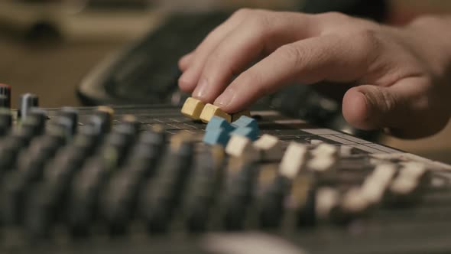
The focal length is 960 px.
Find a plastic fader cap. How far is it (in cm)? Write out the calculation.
Position in the image: (293, 160)
Edges: (286, 176), (300, 144)
Size in the image = √((300 - 286)² + (176 - 144)²) = 35 px
Actual size ≈ 1.9 cm
Depth = focal length · actual size / size in the image = 960 · 1.9 / 35 = 52.1 cm
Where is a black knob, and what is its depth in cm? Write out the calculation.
Position in the image: (70, 117)
Edges: (65, 107), (76, 131)
Size in the image = √((76 - 65)² + (131 - 107)²) = 26 px
Actual size ≈ 1.5 cm
Depth = focal length · actual size / size in the image = 960 · 1.5 / 26 = 55.4 cm
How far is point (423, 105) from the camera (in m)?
0.750
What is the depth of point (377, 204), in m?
0.478
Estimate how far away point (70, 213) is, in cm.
43.7
